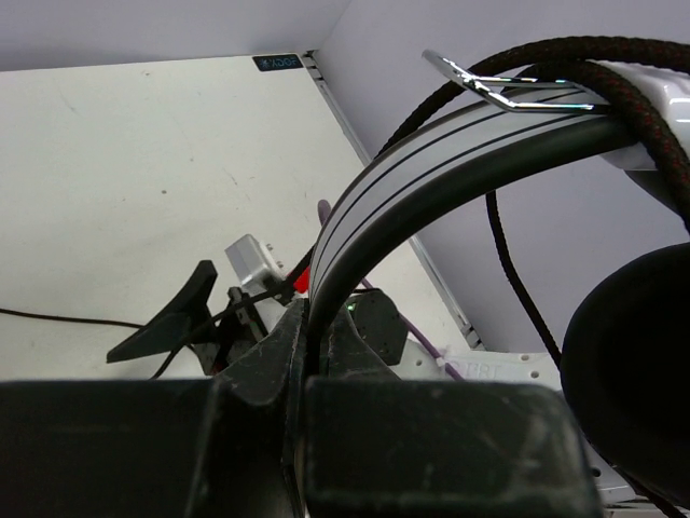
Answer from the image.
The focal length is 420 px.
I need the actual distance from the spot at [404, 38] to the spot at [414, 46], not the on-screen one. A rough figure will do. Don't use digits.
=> Three centimetres.
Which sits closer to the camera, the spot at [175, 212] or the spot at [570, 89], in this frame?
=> The spot at [570, 89].
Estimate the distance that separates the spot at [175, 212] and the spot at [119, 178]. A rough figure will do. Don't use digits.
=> Eight centimetres.
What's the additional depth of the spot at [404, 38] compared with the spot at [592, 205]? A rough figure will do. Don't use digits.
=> Eleven centimetres.
